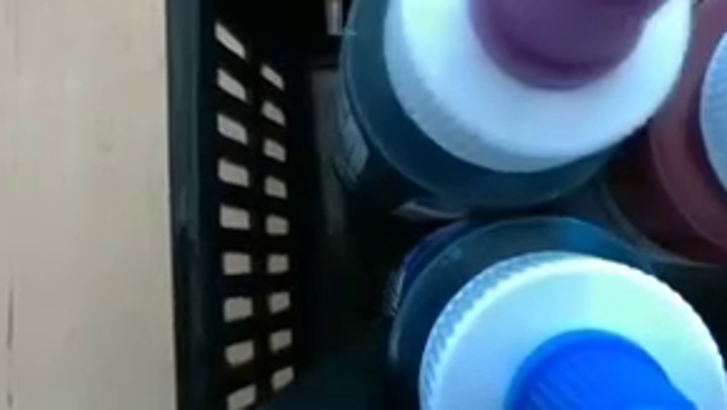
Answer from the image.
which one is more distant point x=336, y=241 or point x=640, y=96 point x=336, y=241
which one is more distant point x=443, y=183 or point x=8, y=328 point x=8, y=328
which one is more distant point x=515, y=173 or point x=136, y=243 point x=136, y=243
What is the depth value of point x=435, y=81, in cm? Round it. 7 centimeters
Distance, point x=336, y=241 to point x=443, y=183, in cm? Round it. 8 centimeters
